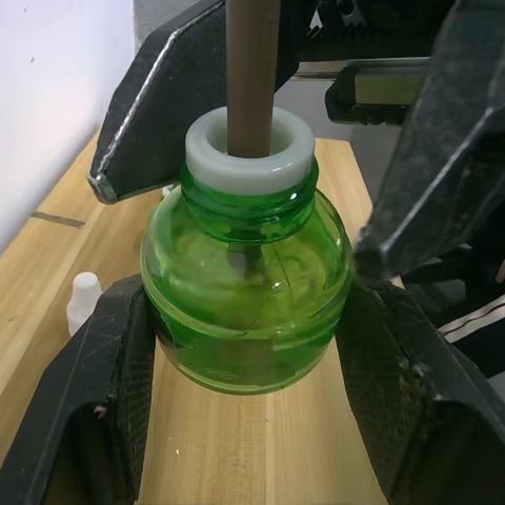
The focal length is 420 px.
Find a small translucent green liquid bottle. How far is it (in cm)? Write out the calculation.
Location: (241, 305)
Endpoints: (200, 117), (286, 386)
Size in the image = √((286 − 200)² + (386 − 117)²) = 282 px
Physical size ≈ 5.1 cm
Distance = focal length × physical size / size in the image = 420 × 5.1 / 282 = 7.6 cm
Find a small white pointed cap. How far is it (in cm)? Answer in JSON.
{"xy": [85, 299], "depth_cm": 22.7}
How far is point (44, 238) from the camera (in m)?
0.311
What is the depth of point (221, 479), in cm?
18.1
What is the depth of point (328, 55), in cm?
10.6
